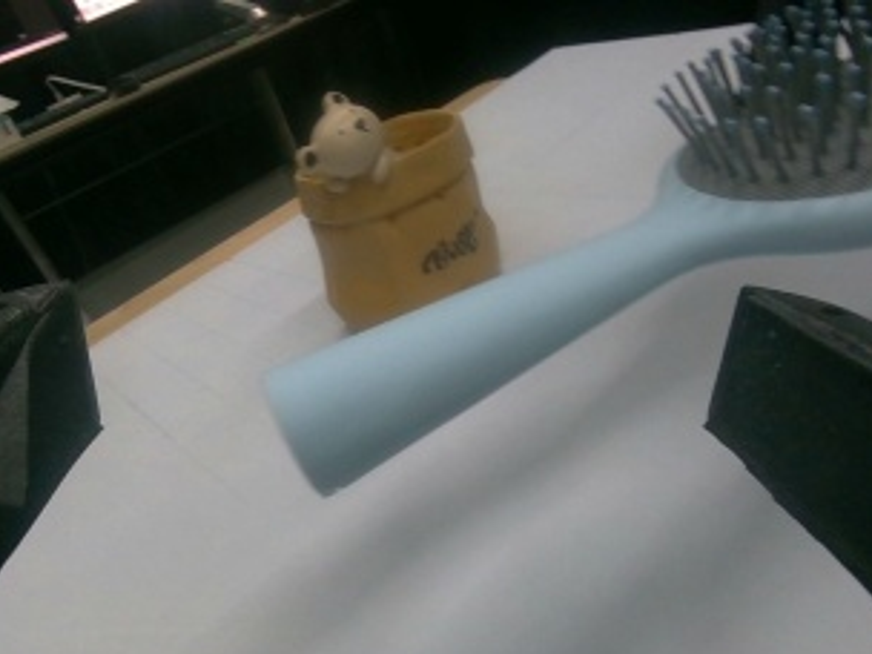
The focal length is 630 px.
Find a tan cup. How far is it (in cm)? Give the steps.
Location: (405, 230)
Opposite edges: (319, 243), (477, 190)
Size in the image = √((477 − 319)² + (243 − 190)²) = 167 px
Real size ≈ 7.1 cm
Depth = focal length × real size ÷ size in the image = 630 × 7.1 ÷ 167 = 26.8 cm
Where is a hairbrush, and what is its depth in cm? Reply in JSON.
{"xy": [827, 162], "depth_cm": 13.4}
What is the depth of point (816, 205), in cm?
13.2
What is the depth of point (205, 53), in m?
1.39
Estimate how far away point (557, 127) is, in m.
0.44
